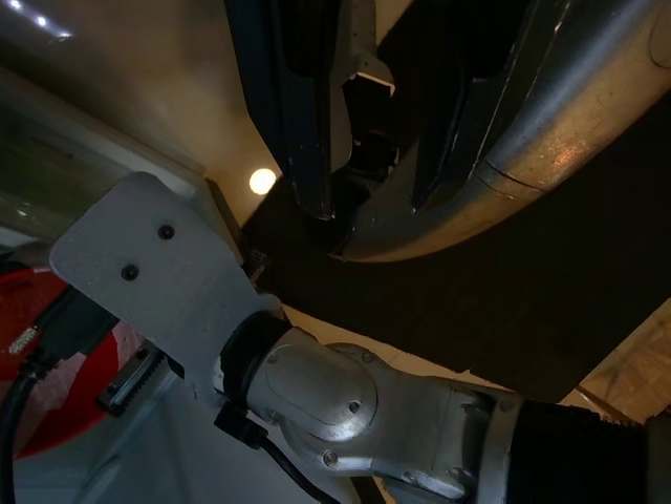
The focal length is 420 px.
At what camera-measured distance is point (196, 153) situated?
2.269ft

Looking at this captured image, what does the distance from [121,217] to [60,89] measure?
562mm

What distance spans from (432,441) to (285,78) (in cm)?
14.8

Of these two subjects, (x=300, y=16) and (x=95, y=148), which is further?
(x=95, y=148)

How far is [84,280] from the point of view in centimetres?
14.0

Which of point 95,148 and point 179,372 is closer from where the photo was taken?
point 179,372

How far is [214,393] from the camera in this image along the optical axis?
191 mm

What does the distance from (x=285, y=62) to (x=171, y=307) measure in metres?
0.119

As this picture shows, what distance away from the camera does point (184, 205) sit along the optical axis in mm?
158

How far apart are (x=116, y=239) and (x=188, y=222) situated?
0.026m

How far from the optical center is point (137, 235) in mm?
149

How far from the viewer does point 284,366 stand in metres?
0.185

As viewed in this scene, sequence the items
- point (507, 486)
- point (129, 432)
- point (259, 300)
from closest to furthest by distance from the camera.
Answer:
point (507, 486)
point (259, 300)
point (129, 432)

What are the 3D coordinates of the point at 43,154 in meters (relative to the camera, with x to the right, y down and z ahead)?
(-0.345, -0.122, 0.487)

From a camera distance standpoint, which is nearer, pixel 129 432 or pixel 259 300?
pixel 259 300

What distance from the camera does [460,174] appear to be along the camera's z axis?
0.089 metres

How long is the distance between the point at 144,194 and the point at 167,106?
0.564 m

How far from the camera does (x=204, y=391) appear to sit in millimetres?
184

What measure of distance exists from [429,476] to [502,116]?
0.447ft

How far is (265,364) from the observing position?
187mm

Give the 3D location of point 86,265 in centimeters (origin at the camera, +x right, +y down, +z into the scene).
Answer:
(-8.5, 0.2, 14.0)

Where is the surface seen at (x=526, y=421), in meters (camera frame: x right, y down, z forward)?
(0.073, 0.062, 0.157)

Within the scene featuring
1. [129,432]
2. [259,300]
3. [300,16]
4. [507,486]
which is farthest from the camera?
[129,432]
